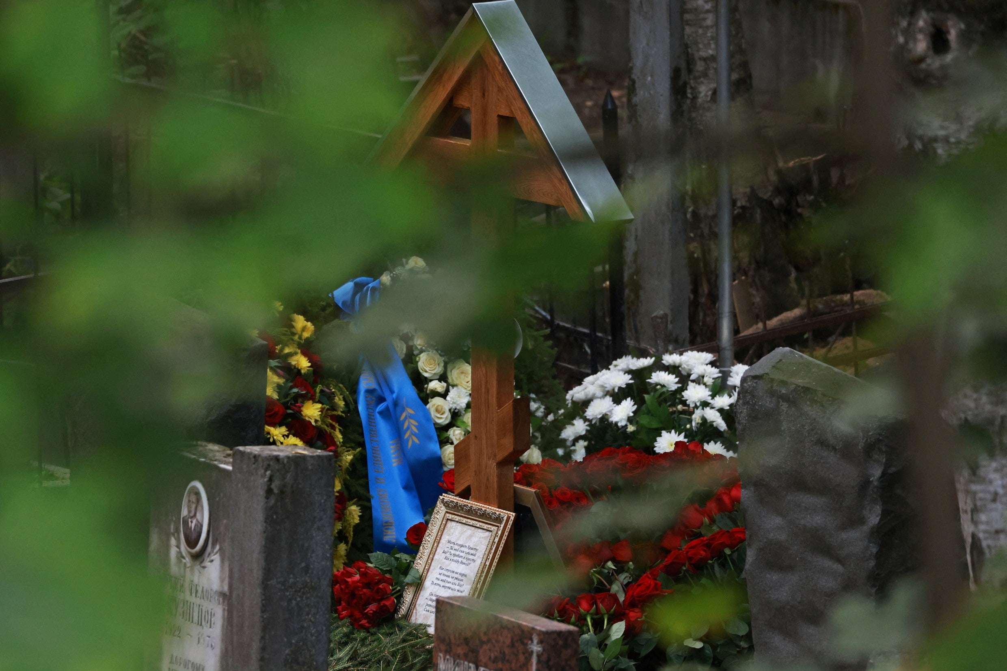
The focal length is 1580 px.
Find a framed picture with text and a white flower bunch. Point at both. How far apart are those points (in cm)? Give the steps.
Framed picture with text: pixel (455, 555), depth ≈ 404.4 cm
White flower bunch: pixel (651, 405), depth ≈ 455.2 cm
Offset across the image ≈ 65.7 cm
Depth offset = 455.2 − 404.4 = 50.8 cm
Total distance = √(offset across the image² + depth offset²) = √(65.7² + 50.8²) = 83.0 cm
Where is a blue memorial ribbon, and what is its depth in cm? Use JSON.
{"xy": [392, 434], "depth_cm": 458.1}
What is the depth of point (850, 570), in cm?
343.9
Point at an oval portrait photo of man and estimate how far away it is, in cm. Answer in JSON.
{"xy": [194, 518], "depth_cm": 336.9}
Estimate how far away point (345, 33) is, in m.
2.066
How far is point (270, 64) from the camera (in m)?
2.080
